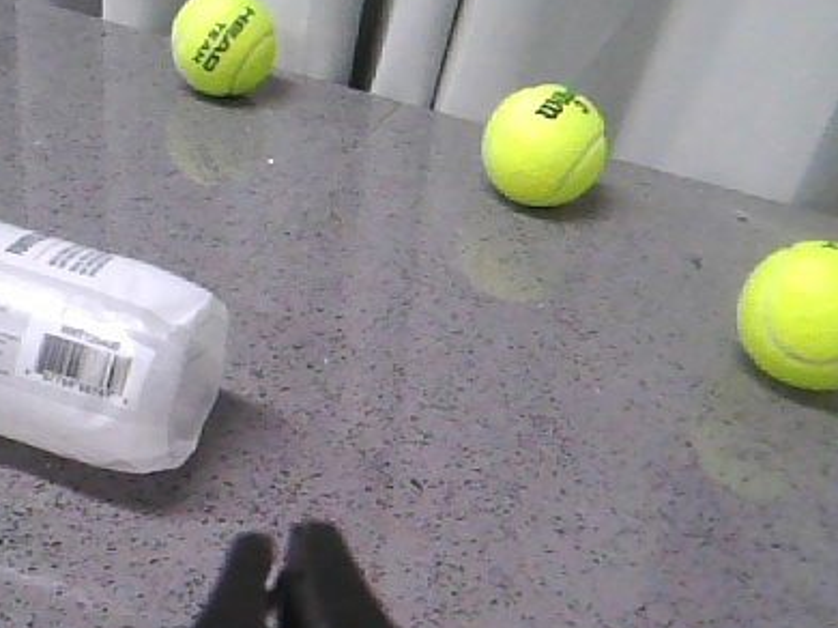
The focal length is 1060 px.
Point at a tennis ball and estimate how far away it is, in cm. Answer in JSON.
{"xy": [821, 306], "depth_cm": 44.6}
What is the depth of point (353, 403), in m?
0.435
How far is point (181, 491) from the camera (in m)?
0.381
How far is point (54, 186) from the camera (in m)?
0.556
